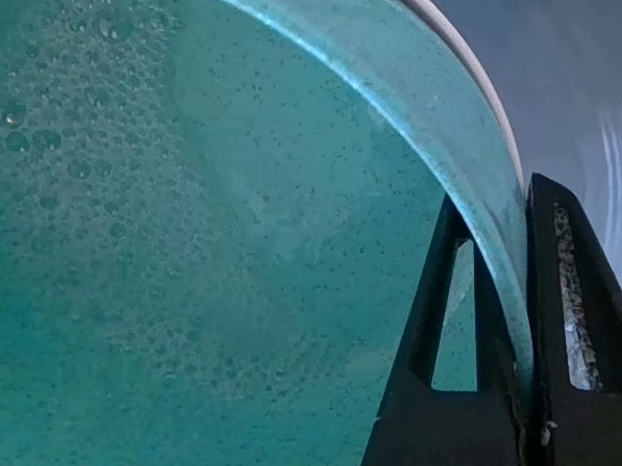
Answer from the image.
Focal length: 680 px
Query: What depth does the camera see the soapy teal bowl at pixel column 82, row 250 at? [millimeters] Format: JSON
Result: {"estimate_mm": 201}
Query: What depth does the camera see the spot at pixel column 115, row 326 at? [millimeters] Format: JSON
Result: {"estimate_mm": 206}
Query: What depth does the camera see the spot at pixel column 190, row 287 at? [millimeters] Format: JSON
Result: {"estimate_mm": 203}
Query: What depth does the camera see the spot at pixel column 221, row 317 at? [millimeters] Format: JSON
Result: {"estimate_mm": 202}
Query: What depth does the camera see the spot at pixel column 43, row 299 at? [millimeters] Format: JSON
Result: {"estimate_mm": 202}
